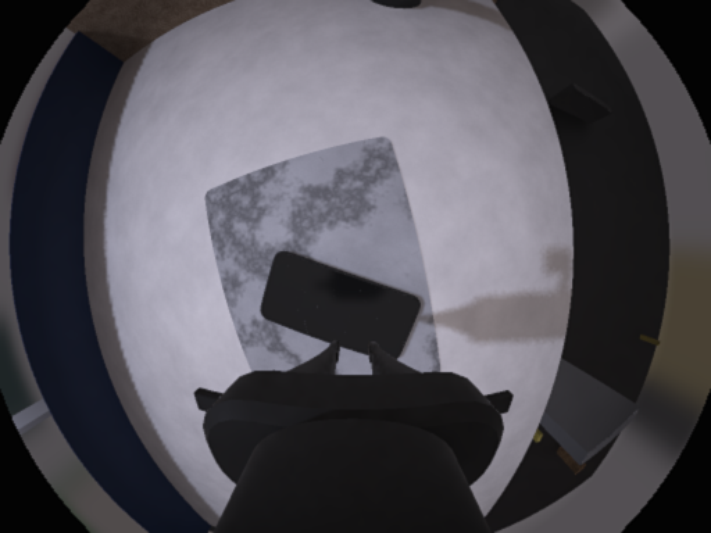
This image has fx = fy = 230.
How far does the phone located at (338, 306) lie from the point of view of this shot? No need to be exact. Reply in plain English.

The phone located at (338, 306) has a depth from the camera of 22 cm.

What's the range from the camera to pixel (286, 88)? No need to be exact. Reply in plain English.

Measured from the camera, pixel (286, 88) is 21 cm away.

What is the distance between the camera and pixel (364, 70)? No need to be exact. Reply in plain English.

Along the camera's viewing axis, pixel (364, 70) is 21 cm out.

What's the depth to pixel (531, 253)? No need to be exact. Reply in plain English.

The camera is separated from pixel (531, 253) by 23 cm.

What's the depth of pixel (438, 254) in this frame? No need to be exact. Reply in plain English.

The camera sees pixel (438, 254) at a depth of 23 cm.

